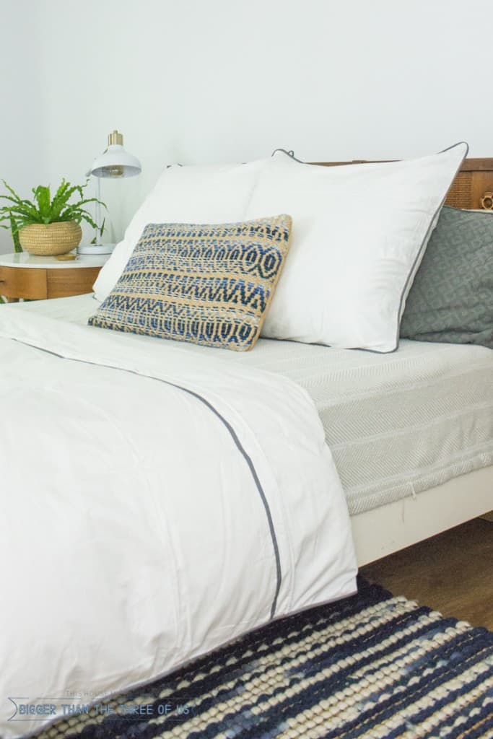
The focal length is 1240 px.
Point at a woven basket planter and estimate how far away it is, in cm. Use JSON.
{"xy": [50, 238], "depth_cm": 443.5}
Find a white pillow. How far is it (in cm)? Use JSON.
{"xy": [351, 245], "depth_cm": 302.2}
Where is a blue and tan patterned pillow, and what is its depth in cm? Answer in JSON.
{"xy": [199, 281], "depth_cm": 308.7}
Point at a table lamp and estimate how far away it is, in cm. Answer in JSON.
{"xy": [112, 170], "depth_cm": 436.9}
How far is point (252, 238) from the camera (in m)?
3.09
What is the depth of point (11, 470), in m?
2.34
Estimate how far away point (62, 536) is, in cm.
229.7
